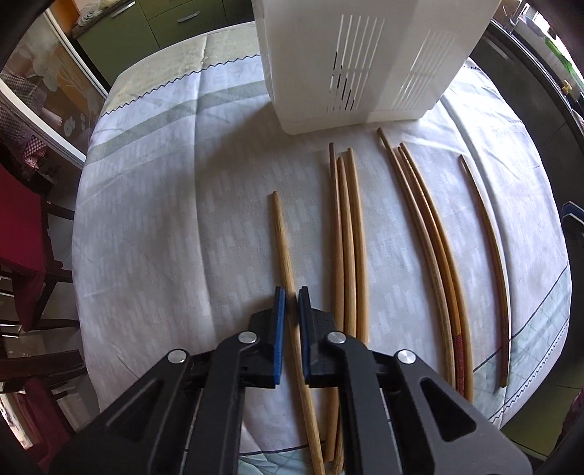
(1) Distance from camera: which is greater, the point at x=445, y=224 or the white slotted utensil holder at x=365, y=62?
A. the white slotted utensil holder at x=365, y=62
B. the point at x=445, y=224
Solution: B
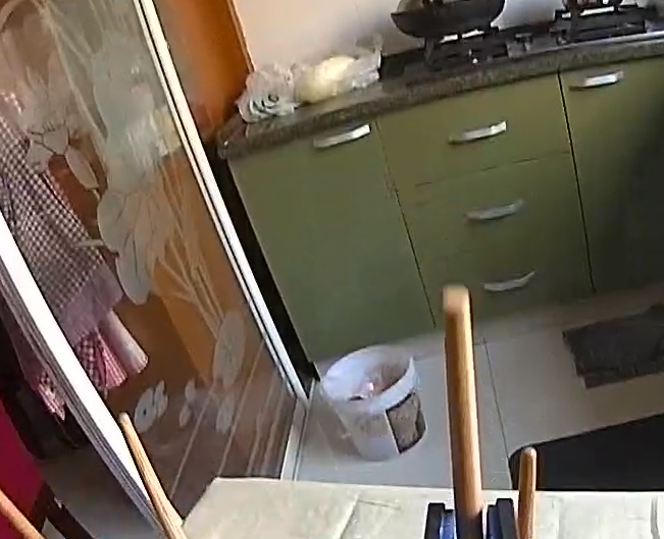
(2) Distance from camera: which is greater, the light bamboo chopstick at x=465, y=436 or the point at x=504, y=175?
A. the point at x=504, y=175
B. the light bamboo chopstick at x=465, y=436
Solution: A
